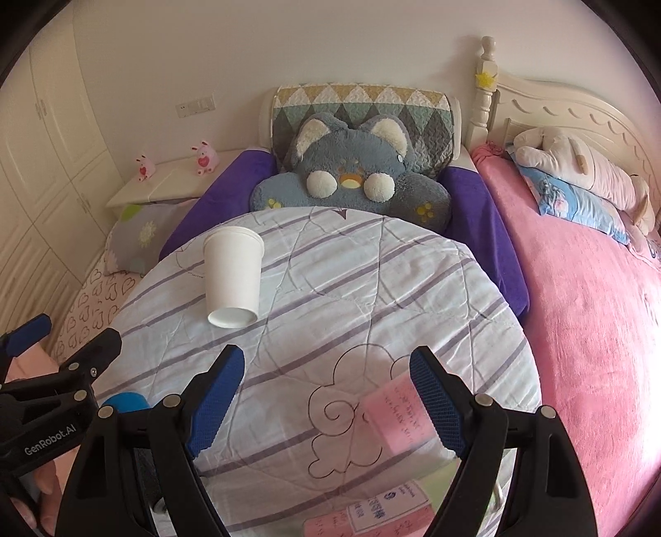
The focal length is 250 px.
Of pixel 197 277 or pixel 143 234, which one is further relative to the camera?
pixel 143 234

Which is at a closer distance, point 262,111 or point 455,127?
point 455,127

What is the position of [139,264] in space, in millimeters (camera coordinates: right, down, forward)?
(-804, -81, 884)

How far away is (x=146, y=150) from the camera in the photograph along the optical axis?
1.175 metres

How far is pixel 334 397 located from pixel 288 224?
24.4 centimetres

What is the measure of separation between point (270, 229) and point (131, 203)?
1.226 meters

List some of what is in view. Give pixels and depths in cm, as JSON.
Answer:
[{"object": "pink bottle", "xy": [397, 413], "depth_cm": 15.5}]

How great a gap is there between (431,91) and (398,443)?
1064 millimetres

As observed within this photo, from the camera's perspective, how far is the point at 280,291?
289mm

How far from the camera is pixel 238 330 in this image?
26.1 centimetres

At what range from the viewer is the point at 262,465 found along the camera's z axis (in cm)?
17.7

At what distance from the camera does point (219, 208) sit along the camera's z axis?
2.178ft

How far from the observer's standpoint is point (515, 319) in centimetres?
24.4

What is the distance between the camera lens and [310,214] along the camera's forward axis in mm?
368

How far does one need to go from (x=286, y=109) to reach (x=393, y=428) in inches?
38.96

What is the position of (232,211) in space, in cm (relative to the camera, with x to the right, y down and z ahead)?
(-27.2, -21.0, 69.2)

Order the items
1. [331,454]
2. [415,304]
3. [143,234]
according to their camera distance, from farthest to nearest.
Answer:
1. [143,234]
2. [415,304]
3. [331,454]

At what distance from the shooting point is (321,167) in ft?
2.441
